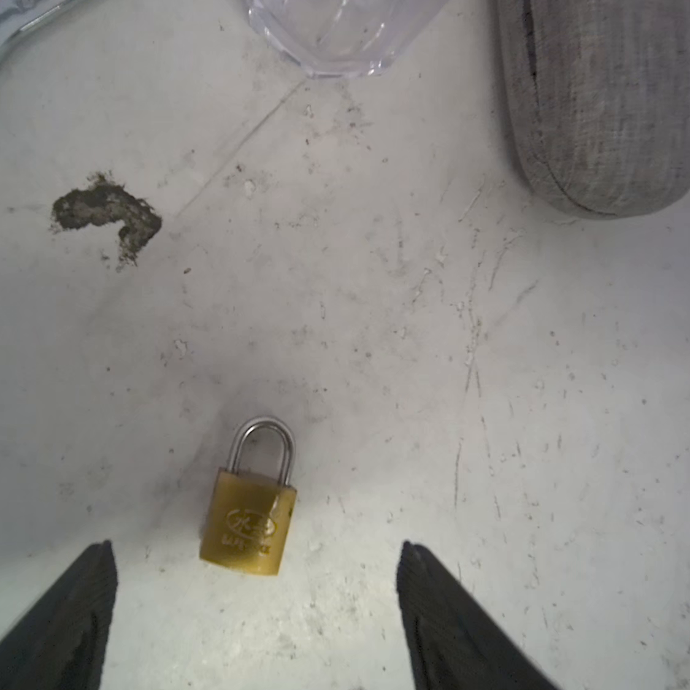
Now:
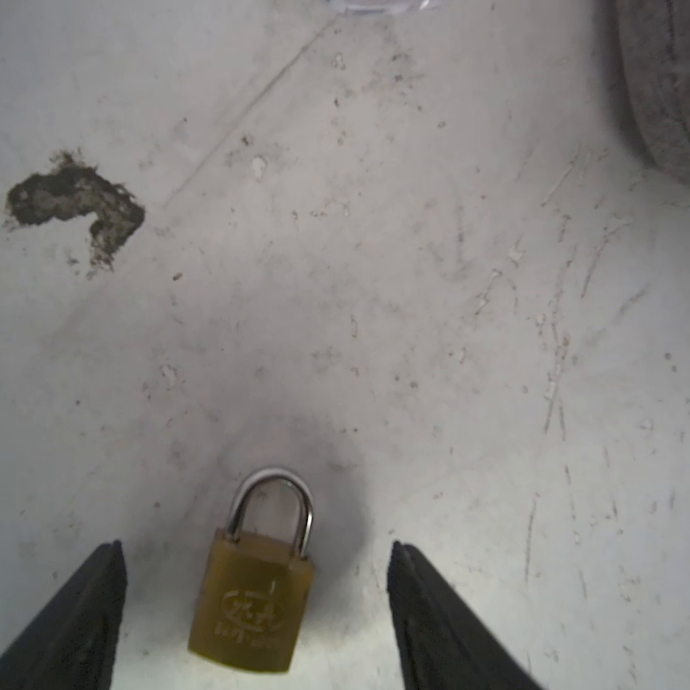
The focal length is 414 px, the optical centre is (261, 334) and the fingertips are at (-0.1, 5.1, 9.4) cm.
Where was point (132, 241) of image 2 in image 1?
[151, 243]
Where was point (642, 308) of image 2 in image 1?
[533, 298]
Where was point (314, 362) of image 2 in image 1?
[293, 338]
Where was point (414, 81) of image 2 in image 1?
[364, 127]
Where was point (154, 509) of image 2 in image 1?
[169, 454]
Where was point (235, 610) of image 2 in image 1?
[236, 524]
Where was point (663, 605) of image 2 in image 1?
[556, 522]
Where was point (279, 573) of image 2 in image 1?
[270, 496]
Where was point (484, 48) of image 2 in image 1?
[415, 105]
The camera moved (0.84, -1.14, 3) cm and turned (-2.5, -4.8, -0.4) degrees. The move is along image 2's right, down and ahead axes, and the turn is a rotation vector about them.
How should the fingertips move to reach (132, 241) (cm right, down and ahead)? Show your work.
Same point in image 1: (151, 243)
Lens distortion: small
With the camera's turn undone = (151, 243) rotated by (2.5, 4.8, 0.4) degrees = (187, 225)
Shift in x = 187 - 132 = 55 px
Pixels from centre = 187 - 261 = -74 px
Depth = (focal length · move right - pixels from centre · move ahead) / shift = (414 · 0.84 - (-74) · 3) / 55 = (347.76 - (-222)) / 55 = 569.76 / 55 = 10.4 cm
Right of the camera = (x - centre x) · depth / focal length = (132 - 261) · 10.4 / 414 = -3.2 cm
Down from the camera = (y - centre y) · depth / focal length = (241 - 334) · 10.4 / 414 = -2.3 cm
From the fingertips = (right, down, depth) - fingertips = (-3.2, -2.3, 10.4) - (-0.1, 5.1, 9.4) = (-3.1, -7.4, 1.0) cm
Is that point where the fingertips would close? no
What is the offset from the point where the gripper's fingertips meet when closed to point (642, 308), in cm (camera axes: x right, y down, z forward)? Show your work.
Same point in image 1: (533, 298)
Lens distortion: small
With the camera's turn undone = (533, 298) rotated by (2.5, 4.8, 0.4) degrees = (588, 279)
Shift in x = 588 - 642 = -54 px
Pixels from centre = 588 - 261 = 327 px
Depth = (focal length · move right - pixels from centre · move ahead) / shift = (414 · 0.84 - 327 · 3) / (-54) = (347.76 - 981) / (-54) = -633.24 / (-54) = 11.7 cm
Right of the camera = (x - centre x) · depth / focal length = (642 - 261) · 11.7 / 414 = 10.8 cm
Down from the camera = (y - centre y) · depth / focal length = (308 - 334) · 11.7 / 414 = -0.7 cm
From the fingertips = (right, down, depth) - fingertips = (10.8, -0.7, 11.7) - (-0.1, 5.1, 9.4) = (10.9, -5.8, 2.3) cm
Is that point where the fingertips would close? no
